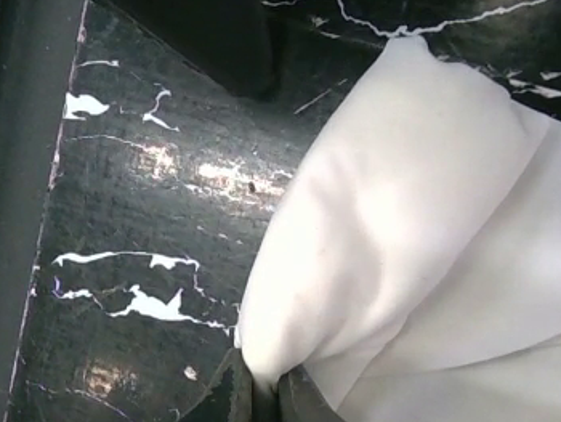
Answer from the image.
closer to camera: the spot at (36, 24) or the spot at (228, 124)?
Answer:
the spot at (228, 124)
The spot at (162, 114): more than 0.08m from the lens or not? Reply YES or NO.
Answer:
YES
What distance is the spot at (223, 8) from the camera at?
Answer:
0.132m
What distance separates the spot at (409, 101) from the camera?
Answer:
0.131m
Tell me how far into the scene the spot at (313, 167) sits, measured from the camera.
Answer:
0.137m
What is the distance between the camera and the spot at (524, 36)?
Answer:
0.143m
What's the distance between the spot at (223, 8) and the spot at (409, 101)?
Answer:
0.042m
